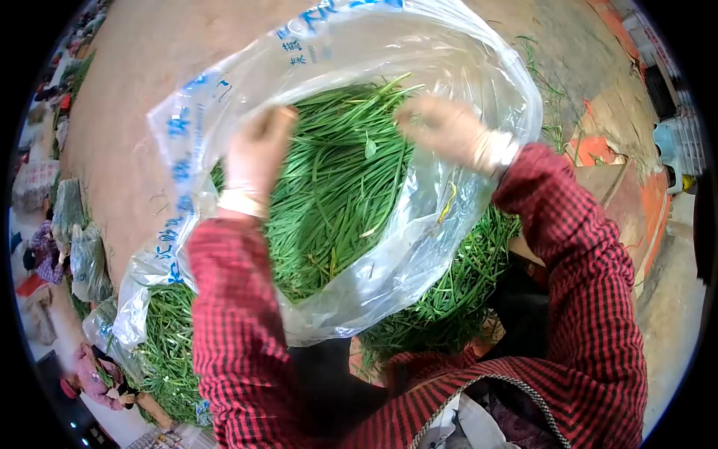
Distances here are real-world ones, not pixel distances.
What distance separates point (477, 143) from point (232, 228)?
0.27 metres

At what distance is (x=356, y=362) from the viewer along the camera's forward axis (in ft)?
2.16

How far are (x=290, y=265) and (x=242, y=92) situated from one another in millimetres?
334

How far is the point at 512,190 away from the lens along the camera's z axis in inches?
8.13

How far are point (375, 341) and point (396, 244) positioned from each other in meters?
0.42

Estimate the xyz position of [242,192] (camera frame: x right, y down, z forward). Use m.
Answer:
(-0.119, -0.035, 0.207)

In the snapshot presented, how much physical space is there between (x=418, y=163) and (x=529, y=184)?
20.5 centimetres

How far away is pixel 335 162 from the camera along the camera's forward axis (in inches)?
16.26

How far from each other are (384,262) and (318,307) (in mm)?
155

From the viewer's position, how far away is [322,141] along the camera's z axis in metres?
0.40

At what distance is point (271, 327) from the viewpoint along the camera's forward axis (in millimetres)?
212

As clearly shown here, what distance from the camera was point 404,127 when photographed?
0.911ft

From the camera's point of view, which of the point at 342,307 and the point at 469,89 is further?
the point at 342,307

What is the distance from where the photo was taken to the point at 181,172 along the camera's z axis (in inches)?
7.01

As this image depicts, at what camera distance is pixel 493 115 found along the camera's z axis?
261 mm

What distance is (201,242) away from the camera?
0.18 m

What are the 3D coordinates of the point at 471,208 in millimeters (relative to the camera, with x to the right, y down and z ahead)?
(178, -31, 344)

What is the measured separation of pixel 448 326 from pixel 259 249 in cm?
49.0

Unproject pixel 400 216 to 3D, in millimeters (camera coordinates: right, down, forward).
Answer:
(65, -19, 387)
